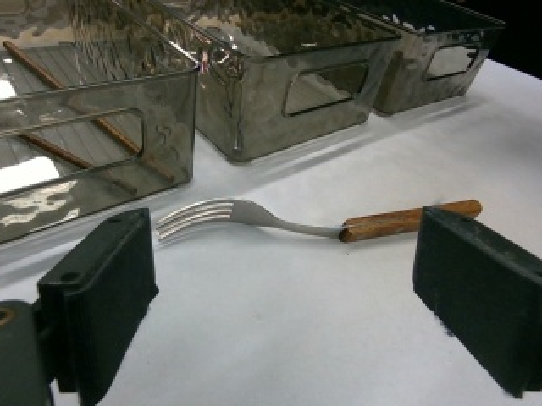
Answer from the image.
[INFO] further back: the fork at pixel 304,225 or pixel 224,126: pixel 224,126
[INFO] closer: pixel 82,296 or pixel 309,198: pixel 82,296
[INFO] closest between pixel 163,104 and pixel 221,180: pixel 163,104
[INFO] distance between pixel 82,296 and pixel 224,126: 0.200 metres
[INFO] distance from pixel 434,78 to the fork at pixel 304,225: 0.238 metres
